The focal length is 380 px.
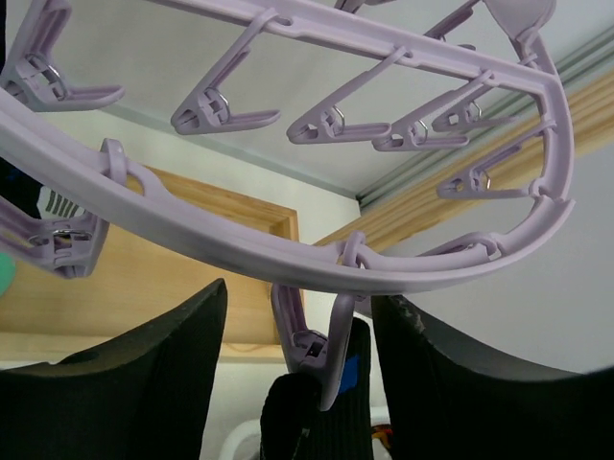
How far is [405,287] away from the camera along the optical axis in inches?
4.67

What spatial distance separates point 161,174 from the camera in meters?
0.495

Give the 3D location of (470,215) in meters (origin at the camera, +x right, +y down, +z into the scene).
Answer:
(0.295, -0.032, 0.675)

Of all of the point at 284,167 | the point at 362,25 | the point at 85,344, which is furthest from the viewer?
the point at 284,167

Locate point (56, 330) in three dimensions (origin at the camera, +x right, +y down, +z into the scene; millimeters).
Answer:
(-264, 102, 392)

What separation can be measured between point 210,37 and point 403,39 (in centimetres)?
40.1

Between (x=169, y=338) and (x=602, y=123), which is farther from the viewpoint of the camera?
(x=602, y=123)

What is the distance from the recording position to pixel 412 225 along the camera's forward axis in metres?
0.395

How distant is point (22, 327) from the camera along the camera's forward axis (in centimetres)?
37.5

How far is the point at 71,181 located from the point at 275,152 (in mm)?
636

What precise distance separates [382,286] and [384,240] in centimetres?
31.6

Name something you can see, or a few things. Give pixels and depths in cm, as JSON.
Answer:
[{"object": "black sock", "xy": [327, 418], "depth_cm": 14.8}]

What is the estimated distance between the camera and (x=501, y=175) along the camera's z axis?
32.9cm

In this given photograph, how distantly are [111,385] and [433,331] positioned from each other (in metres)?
0.071

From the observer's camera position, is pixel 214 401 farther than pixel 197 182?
No

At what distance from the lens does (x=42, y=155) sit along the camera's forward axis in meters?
0.086

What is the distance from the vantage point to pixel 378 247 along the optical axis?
0.432m

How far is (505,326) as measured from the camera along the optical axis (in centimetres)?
59.1
